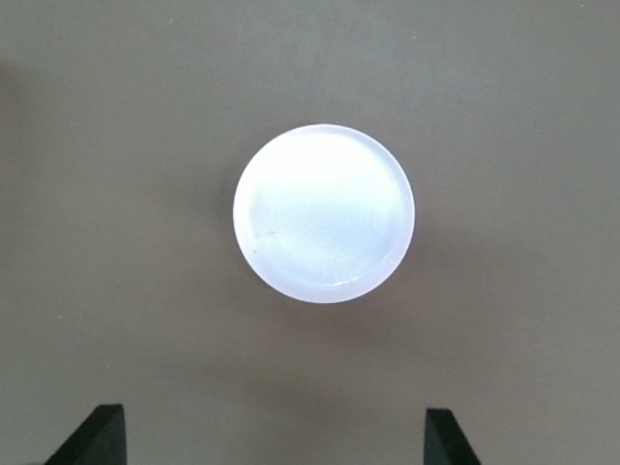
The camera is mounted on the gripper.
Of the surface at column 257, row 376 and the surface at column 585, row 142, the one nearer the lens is the surface at column 585, row 142.
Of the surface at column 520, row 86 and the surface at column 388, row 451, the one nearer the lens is the surface at column 520, row 86.
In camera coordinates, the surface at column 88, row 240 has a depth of 56.5 cm.
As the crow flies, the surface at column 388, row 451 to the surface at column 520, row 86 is 43.0 cm.
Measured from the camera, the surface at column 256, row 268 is 54.3 cm away.
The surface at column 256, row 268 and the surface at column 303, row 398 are 16.9 cm apart.
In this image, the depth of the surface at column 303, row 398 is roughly 59.0 cm.
